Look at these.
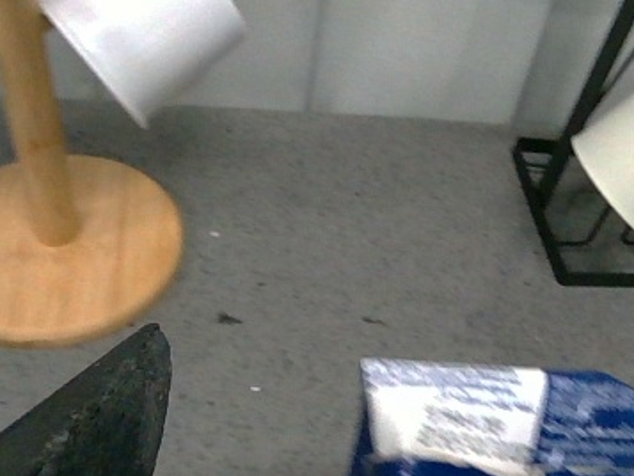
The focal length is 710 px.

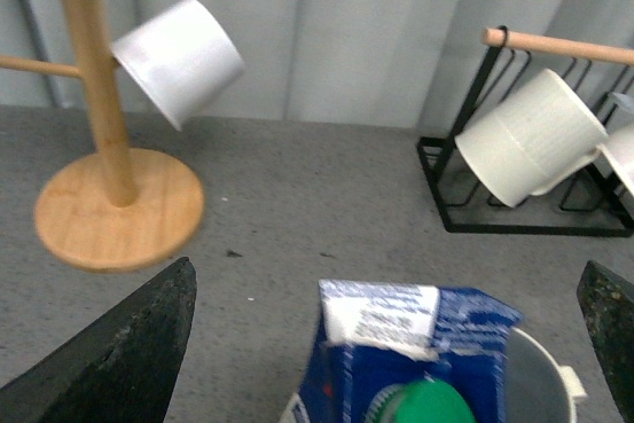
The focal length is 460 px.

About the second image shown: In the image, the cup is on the left.
